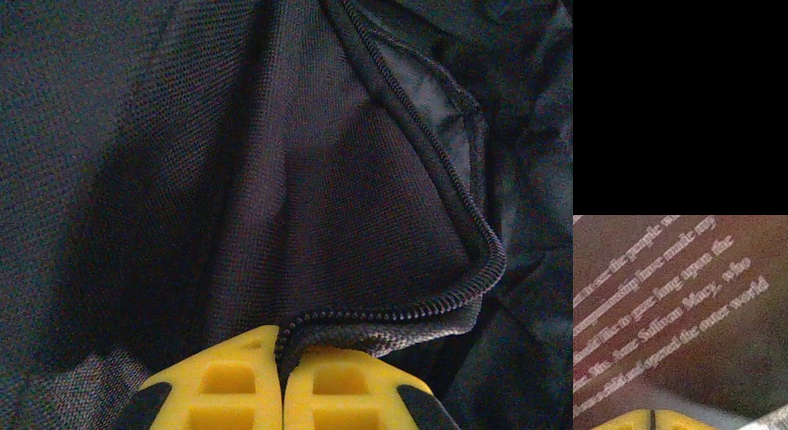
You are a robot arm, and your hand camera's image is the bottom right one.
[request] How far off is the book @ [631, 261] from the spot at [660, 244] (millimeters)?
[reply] 9 mm
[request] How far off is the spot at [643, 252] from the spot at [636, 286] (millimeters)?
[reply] 9 mm
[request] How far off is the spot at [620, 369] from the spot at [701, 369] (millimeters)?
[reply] 24 mm
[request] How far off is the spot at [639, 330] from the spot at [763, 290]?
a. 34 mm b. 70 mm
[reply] a
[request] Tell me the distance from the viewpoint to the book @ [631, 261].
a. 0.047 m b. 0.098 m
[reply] b
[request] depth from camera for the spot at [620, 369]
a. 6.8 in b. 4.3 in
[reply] b
